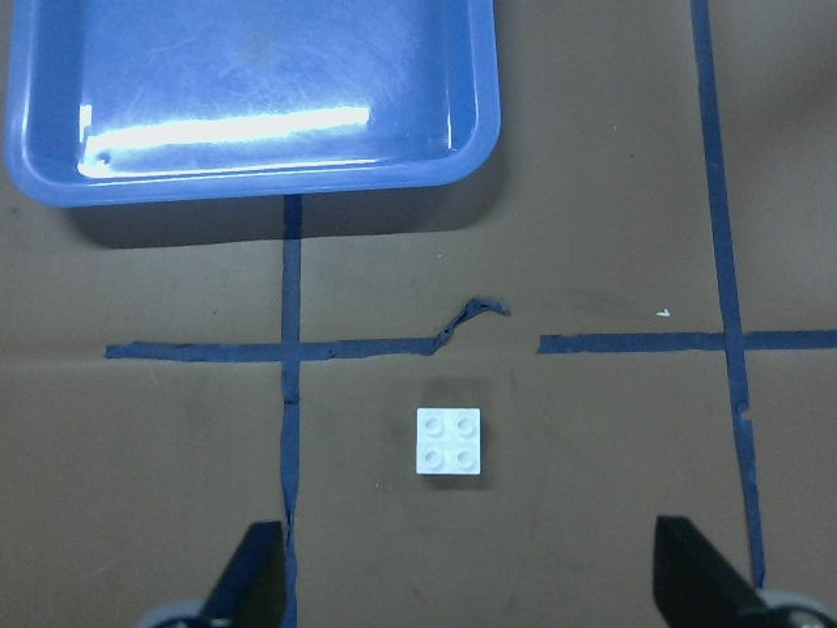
Distance from the fingertips to the block: 142 mm.
